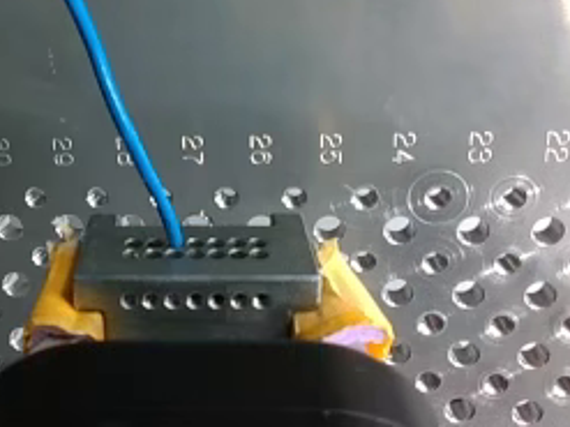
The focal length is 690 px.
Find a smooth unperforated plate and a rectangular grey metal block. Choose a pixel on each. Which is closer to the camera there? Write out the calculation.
Smooth unperforated plate: pixel (384, 24), depth: about 18.7 cm
Rectangular grey metal block: pixel (199, 266), depth: about 11.6 cm
Depths: 11.6 < 18.7
Closer to the camera: rectangular grey metal block
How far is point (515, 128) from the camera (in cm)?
19.0
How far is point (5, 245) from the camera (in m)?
0.22
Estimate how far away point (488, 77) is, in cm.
18.7
